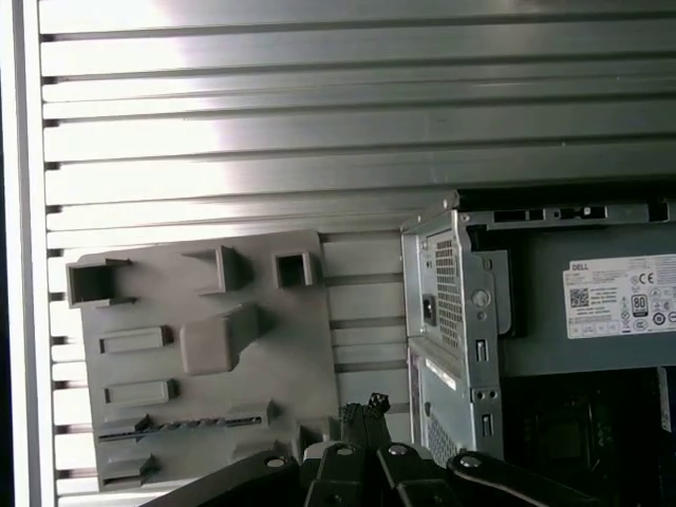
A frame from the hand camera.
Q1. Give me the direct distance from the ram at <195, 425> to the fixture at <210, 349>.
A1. 16 centimetres

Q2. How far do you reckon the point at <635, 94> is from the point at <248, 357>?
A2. 43 centimetres

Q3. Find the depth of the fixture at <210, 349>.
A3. 23 centimetres

